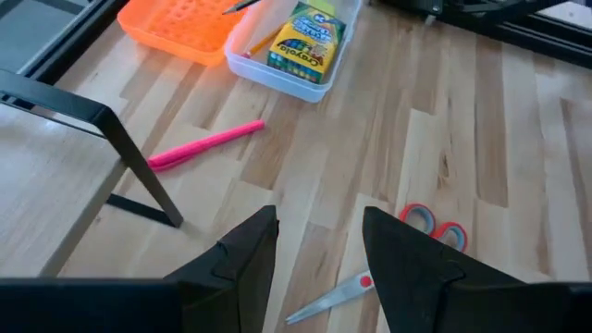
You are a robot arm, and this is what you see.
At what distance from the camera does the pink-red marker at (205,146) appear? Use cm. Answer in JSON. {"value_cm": 32.9}
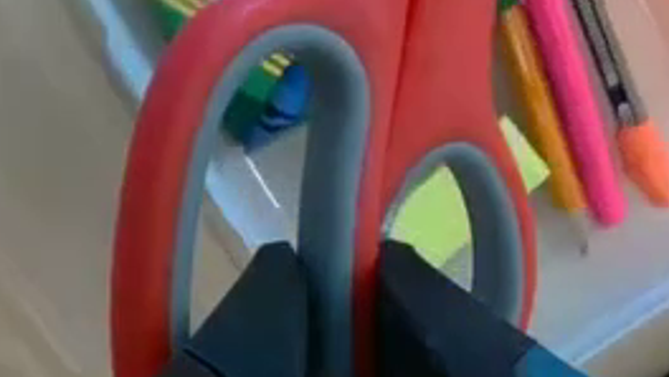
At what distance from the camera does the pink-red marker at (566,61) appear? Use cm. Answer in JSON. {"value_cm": 22.0}
